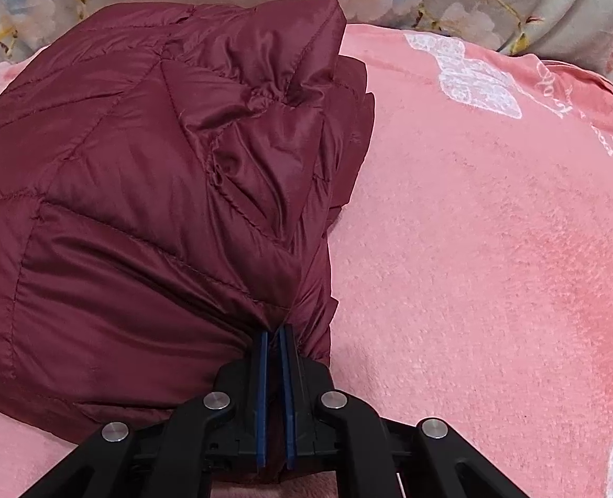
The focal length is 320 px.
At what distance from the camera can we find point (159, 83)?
0.374ft

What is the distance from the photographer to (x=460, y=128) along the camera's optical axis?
0.248m

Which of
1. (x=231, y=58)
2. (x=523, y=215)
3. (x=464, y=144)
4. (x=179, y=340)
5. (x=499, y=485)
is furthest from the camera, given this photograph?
(x=464, y=144)

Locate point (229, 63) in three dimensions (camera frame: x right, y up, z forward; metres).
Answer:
(-0.033, 0.086, 0.129)

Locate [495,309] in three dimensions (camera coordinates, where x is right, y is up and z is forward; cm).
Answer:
(9.1, -2.8, 13.5)

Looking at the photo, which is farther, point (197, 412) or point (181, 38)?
point (181, 38)

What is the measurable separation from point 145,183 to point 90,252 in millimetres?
26

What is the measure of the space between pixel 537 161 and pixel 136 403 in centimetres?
32.3

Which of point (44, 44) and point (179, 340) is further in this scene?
point (44, 44)

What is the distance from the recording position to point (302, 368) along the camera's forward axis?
0.088 m

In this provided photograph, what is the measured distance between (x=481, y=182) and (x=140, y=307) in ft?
0.707

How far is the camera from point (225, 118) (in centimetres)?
11.2

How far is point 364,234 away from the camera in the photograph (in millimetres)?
163

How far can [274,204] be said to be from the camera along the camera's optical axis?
105 mm

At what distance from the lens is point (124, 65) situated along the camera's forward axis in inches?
4.66

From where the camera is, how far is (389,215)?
0.173 metres

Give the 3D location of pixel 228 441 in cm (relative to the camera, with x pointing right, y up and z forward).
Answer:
(-1.6, -4.3, 6.2)

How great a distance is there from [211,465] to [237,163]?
3.52 inches

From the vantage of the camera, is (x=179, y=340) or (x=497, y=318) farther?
(x=497, y=318)

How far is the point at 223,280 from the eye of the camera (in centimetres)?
9.5

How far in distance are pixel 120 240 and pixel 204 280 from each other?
0.028 m

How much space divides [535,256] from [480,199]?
0.168 feet

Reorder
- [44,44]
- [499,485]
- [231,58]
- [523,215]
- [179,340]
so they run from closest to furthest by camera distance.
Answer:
[499,485]
[179,340]
[231,58]
[523,215]
[44,44]
